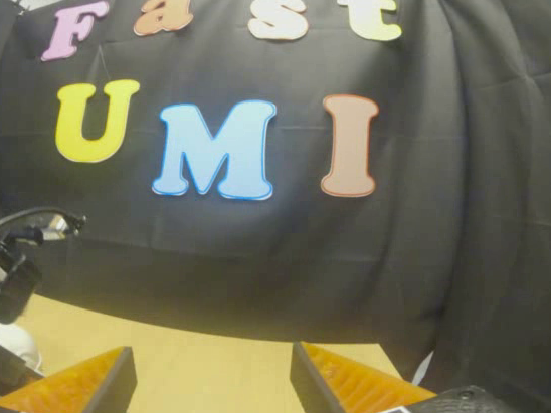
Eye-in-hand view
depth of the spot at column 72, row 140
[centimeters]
81.2 centimeters

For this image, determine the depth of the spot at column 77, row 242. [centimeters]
79.5 centimeters

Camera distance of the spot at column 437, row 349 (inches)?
27.9 inches

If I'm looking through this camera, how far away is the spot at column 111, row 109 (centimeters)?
81.2 centimeters

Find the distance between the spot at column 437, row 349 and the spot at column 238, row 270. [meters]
0.611 meters

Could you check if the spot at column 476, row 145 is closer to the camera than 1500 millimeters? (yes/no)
yes

